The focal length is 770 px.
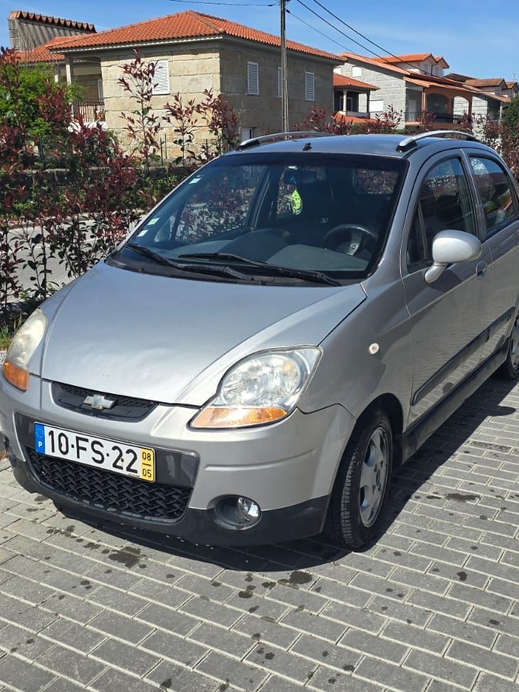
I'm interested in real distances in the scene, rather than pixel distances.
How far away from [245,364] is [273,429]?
0.28 metres

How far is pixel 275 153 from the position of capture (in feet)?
14.7

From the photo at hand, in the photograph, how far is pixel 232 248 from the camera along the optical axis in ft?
12.9

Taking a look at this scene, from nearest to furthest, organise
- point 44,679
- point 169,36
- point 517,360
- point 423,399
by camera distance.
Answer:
1. point 44,679
2. point 423,399
3. point 517,360
4. point 169,36

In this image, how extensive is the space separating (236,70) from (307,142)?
3360 cm

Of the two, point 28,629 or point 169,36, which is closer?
point 28,629

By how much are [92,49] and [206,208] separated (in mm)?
36430

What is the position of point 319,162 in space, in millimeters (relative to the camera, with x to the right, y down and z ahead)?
(334, -1022, 4255)

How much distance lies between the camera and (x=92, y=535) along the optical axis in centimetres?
371

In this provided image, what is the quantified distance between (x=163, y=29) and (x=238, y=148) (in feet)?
117

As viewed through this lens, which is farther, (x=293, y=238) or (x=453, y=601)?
(x=293, y=238)

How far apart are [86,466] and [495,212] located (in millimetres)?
3432

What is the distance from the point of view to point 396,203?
12.7 ft

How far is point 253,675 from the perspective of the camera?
2.75m

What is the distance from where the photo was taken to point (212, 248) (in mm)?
4028

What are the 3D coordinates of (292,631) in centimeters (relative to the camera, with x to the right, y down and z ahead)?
(13, 110, 297)

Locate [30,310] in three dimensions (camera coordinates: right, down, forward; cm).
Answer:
(-199, -31, 675)

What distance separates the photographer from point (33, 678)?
109 inches

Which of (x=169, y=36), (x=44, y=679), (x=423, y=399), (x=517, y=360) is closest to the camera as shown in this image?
(x=44, y=679)

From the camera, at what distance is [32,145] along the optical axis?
21.8 feet

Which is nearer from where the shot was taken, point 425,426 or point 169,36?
point 425,426

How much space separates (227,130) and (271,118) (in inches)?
1215

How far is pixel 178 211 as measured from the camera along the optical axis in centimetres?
446
